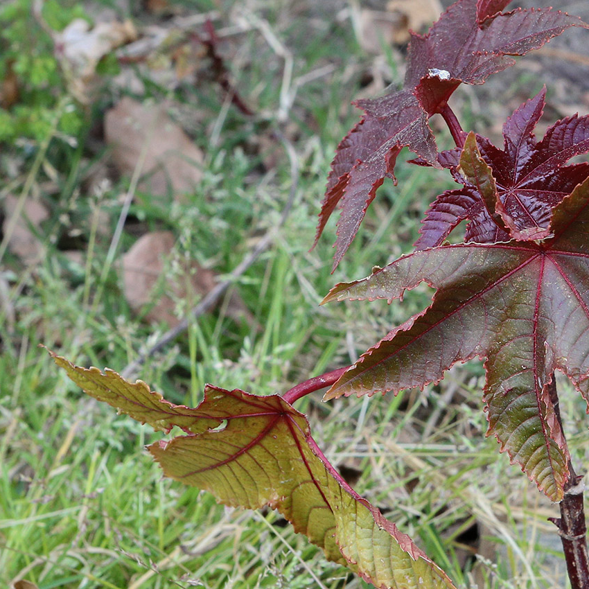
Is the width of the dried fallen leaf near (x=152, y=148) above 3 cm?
yes
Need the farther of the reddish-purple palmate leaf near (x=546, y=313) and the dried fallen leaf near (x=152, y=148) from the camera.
the dried fallen leaf
